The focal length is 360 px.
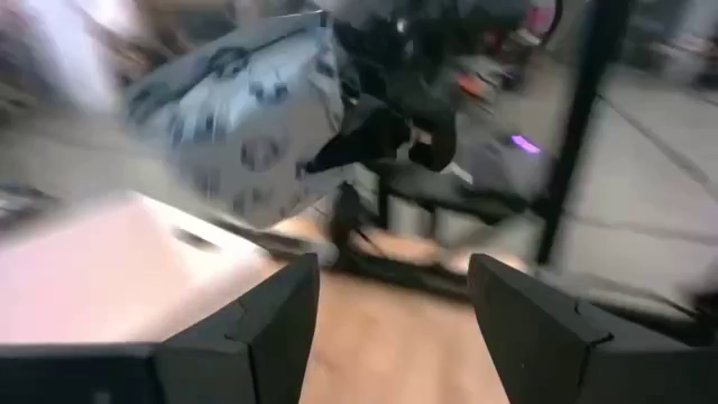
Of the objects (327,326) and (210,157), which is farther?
(327,326)

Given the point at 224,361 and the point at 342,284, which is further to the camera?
the point at 342,284

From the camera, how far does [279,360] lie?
0.071 meters

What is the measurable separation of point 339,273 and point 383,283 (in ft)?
0.305

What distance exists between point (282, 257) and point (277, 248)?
0.91 inches

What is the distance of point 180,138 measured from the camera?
0.681 feet

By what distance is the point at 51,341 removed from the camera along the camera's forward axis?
0.510 m

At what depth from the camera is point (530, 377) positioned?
0.245ft

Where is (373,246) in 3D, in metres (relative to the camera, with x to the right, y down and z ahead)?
(0.022, 0.082, 0.739)

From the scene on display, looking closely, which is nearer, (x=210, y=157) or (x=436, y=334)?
(x=210, y=157)

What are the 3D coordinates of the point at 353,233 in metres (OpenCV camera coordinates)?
(-0.016, 0.056, 0.720)

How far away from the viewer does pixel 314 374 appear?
565 millimetres

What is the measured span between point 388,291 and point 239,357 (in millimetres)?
711

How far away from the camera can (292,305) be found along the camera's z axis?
78 millimetres

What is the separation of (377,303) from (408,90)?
52.5 cm

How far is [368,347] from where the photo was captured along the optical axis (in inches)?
24.31

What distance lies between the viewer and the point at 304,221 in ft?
2.555
